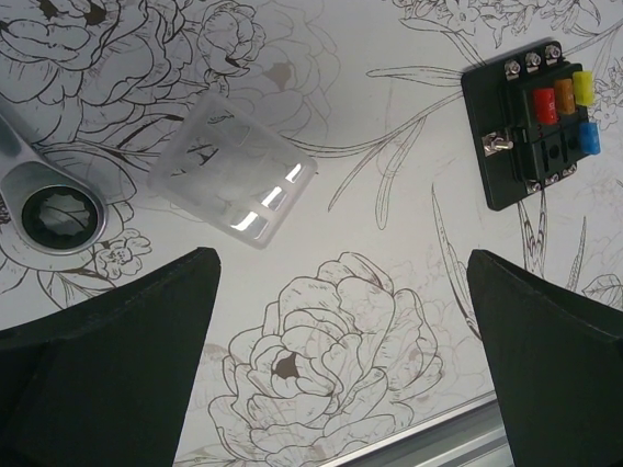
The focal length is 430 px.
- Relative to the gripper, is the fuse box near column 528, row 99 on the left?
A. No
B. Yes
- A. No
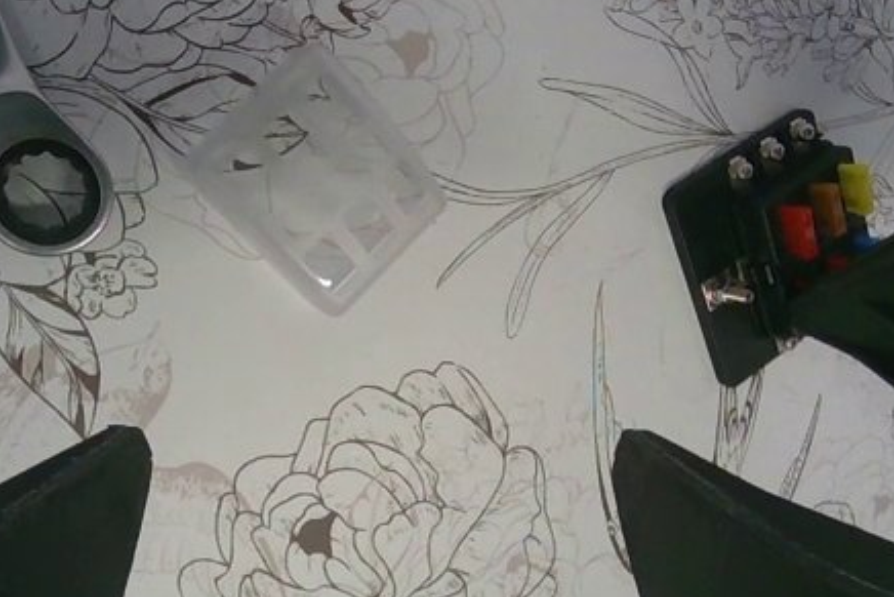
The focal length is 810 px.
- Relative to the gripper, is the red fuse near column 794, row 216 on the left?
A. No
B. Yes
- A. No
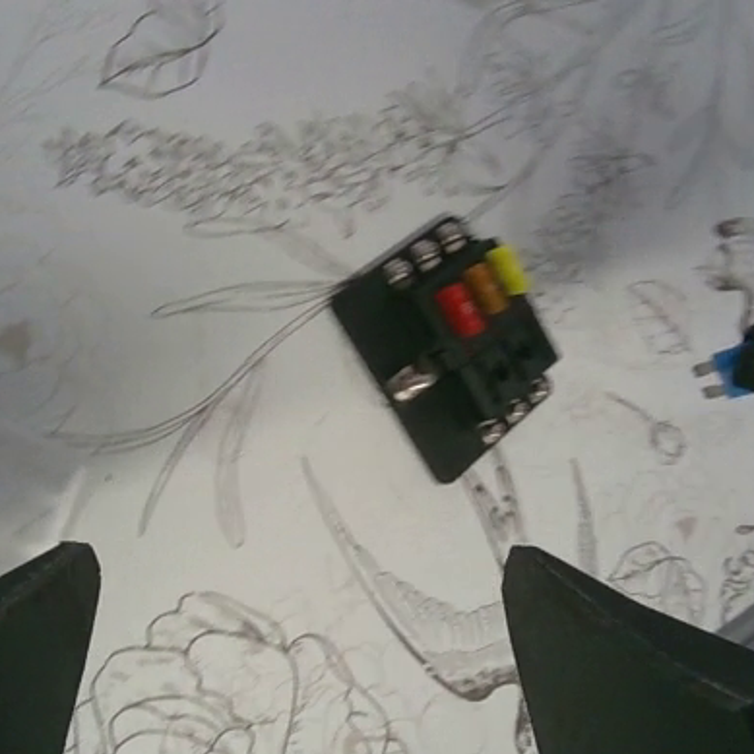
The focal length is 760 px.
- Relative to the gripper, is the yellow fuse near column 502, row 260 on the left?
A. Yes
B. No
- B. No
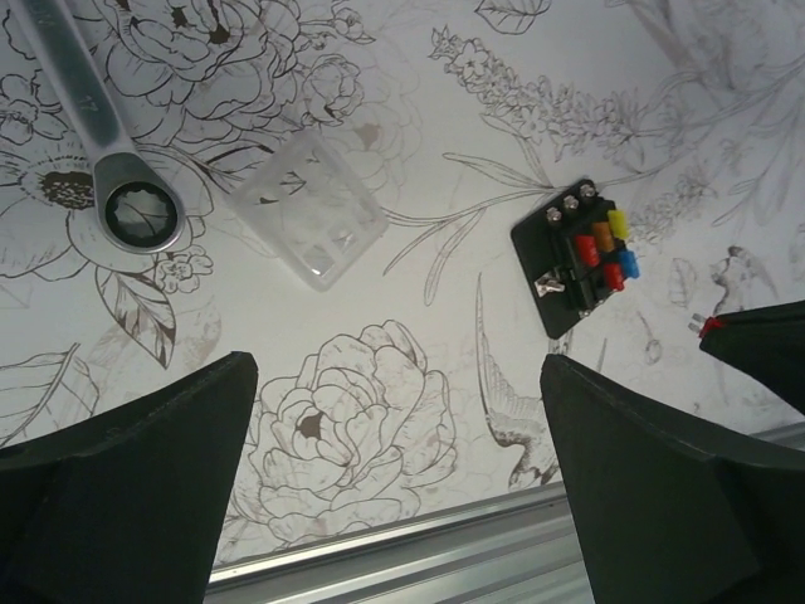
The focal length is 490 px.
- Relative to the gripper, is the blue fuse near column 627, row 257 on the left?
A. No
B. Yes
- A. No
